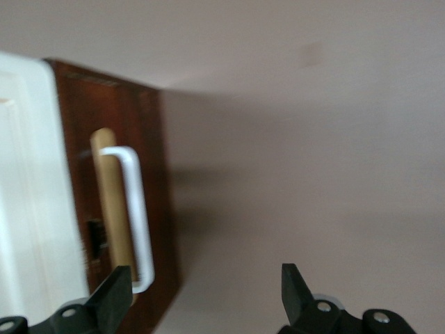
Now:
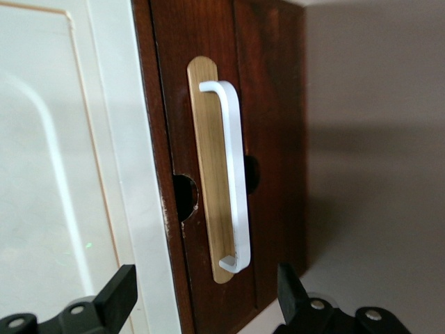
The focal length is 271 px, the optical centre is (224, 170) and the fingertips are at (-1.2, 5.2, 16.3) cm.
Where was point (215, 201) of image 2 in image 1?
[122, 237]
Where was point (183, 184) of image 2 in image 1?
[95, 227]
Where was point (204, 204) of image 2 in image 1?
[112, 241]
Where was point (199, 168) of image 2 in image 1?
[107, 212]
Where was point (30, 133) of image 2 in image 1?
out of view
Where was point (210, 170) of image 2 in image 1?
[116, 213]
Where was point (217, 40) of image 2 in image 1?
[109, 116]
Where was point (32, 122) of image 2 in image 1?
out of view
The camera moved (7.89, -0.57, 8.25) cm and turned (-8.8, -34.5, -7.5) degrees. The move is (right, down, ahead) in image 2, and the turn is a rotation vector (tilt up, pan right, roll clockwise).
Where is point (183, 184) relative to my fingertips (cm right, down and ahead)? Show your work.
Match in image 1: (95, 227)
Lens distortion: small
Without the rotation = (95, 227) rotated by (8.8, 34.5, 7.5) degrees = (265, 175)
Disparity in x = 265 - 183 = 82 px
Pixels from centre = 265 - 224 = 41 px
Depth = (focal length · move right - pixels from centre · move ahead) / disparity = (271 · 7.89 - 41 · 8.25) / 82 = (2138.19 - 338.25) / 82 = 1799.94 / 82 = 22.0 cm
Right of the camera = (x - centre x) · depth / focal length = (183 - 224) · 22.0 / 271 = -3.3 cm
Down from the camera = (y - centre y) · depth / focal length = (184 - 170) · 22.0 / 271 = 1.1 cm
Offset = (right, down, depth) - fingertips = (-3.3, 1.1, 22.0) - (-1.2, 5.2, 16.3) = (-2.1, -4.1, 5.7) cm
Between the fingers? no
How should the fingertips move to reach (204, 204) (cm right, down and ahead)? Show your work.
Match in image 1: (112, 241)
Lens distortion: small
Without the rotation = (112, 241) rotated by (8.8, 34.5, 7.5) degrees = (277, 191)
Disparity in x = 277 - 204 = 73 px
Pixels from centre = 277 - 224 = 53 px
Depth = (focal length · move right - pixels from centre · move ahead) / disparity = (271 · 7.89 - 53 · 8.25) / 73 = (2138.19 - 437.25) / 73 = 1700.94 / 73 = 23.3 cm
Right of the camera = (x - centre x) · depth / focal length = (204 - 224) · 23.3 / 271 = -1.7 cm
Down from the camera = (y - centre y) · depth / focal length = (204 - 170) · 23.3 / 271 = 2.9 cm
Offset = (right, down, depth) - fingertips = (-1.7, 2.9, 23.3) - (-1.2, 5.2, 16.3) = (-0.5, -2.3, 7.0) cm
Between the fingers? no
